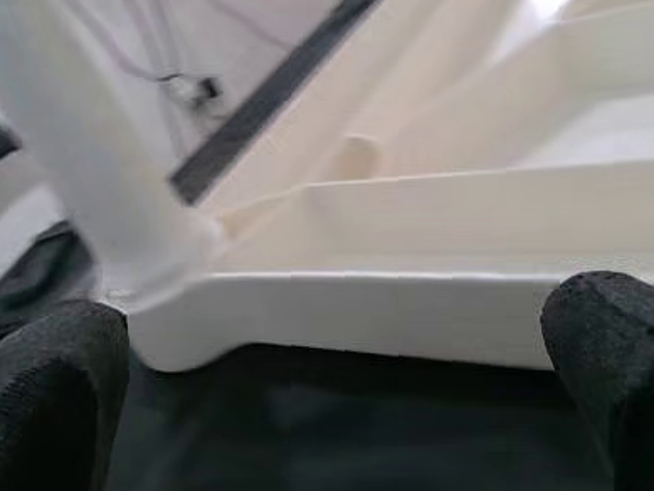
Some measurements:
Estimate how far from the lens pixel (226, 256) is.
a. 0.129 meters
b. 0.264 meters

b

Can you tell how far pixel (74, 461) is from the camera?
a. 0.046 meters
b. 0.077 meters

b

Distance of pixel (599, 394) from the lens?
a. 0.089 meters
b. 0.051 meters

a

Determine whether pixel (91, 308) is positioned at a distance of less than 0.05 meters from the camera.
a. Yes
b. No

b

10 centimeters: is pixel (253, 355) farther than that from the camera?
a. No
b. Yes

b

